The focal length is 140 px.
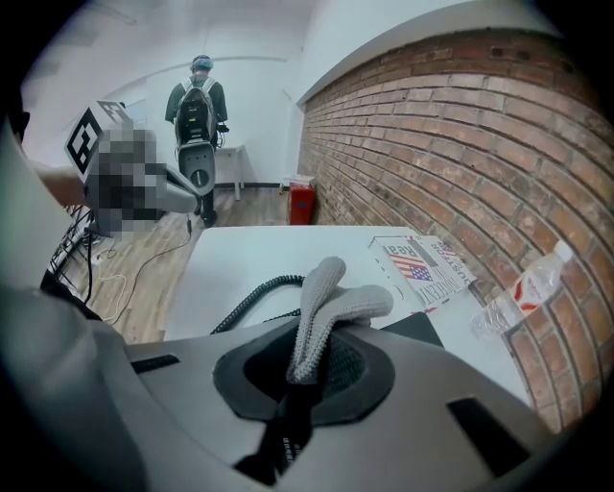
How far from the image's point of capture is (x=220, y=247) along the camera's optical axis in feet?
0.813

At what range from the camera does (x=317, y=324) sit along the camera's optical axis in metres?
0.081

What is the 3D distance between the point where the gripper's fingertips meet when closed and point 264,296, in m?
0.099

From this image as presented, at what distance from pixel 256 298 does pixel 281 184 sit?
2500 mm

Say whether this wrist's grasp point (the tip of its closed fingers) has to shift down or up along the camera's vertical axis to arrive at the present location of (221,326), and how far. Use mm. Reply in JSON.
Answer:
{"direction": "down", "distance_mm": 41}

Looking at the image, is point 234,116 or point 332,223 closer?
point 332,223

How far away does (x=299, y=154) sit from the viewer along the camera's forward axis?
2.080 meters

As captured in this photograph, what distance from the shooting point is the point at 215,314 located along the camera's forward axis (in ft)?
0.520

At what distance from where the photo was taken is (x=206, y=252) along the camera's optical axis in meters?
0.234

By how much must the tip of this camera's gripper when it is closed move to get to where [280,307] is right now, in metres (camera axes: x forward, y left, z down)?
(0.073, 0.030, 0.030)

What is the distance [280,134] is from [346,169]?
1859mm

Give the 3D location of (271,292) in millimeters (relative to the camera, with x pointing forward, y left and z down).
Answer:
(194, 51, 67)

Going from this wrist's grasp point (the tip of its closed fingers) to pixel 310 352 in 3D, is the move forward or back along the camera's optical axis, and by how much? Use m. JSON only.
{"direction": "back", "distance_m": 0.036}

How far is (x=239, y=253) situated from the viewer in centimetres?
24.5

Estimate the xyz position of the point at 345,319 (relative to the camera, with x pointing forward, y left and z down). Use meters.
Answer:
(0.087, -0.025, 0.049)

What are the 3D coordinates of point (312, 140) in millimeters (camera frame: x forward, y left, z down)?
(1448, -44, -1184)

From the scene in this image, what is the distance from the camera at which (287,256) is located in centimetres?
25.8

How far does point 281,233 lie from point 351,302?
0.237 m

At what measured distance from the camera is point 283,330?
0.079 meters

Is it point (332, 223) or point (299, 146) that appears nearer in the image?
point (332, 223)

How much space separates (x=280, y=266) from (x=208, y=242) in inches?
6.09

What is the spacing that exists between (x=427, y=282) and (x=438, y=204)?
28.6 centimetres

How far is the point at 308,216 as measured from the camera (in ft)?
4.441

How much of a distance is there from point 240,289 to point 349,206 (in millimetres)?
777

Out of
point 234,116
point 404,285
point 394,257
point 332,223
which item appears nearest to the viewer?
point 404,285

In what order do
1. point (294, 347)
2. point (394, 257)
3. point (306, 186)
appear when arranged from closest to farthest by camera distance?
1. point (294, 347)
2. point (394, 257)
3. point (306, 186)

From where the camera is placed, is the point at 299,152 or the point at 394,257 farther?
the point at 299,152
